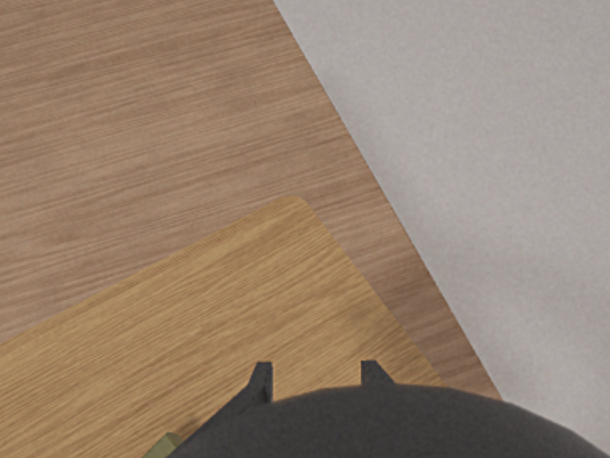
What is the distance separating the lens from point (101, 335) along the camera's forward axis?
0.296 meters

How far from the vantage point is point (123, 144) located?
392 millimetres

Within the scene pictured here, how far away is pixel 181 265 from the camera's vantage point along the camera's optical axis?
0.325 metres

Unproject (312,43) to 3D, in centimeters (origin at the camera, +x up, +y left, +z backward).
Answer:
(85.5, -2.5, -187.9)

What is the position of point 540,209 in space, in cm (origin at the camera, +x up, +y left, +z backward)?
(6.5, -77.3, -141.5)

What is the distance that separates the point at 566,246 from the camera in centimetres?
134.7

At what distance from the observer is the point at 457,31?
1897mm

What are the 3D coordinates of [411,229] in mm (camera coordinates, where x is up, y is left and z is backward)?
(1, -345, -1383)

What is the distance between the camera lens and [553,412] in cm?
110.7

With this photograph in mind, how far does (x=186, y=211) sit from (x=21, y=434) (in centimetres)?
19.9

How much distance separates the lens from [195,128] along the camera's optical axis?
401 mm

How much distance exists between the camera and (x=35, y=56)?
0.464m

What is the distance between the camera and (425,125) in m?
1.614
